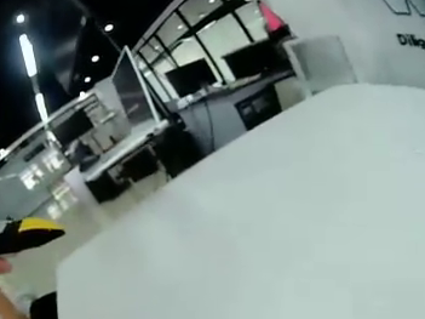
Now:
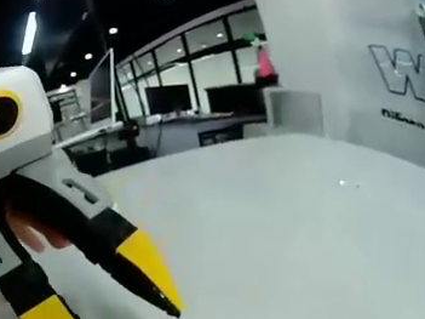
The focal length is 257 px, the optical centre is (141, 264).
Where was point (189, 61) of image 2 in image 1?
[194, 34]
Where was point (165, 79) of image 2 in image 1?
[179, 59]
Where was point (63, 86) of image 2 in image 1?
[82, 93]
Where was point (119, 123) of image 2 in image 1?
[164, 121]
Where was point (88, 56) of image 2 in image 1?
[95, 58]
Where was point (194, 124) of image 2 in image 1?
[226, 96]
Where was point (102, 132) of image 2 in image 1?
[150, 137]
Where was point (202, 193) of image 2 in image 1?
[294, 194]
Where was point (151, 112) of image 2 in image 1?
[180, 95]
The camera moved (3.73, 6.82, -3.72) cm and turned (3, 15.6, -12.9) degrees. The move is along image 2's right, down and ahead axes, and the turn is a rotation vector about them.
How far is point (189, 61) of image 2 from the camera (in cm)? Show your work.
In image 1: (194, 34)
Lens distortion: too large to triangulate
Estimated depth ≈ 307.7 cm
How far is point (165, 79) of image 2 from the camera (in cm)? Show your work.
In image 1: (179, 59)
Lens distortion: too large to triangulate
Estimated depth ≈ 371.8 cm
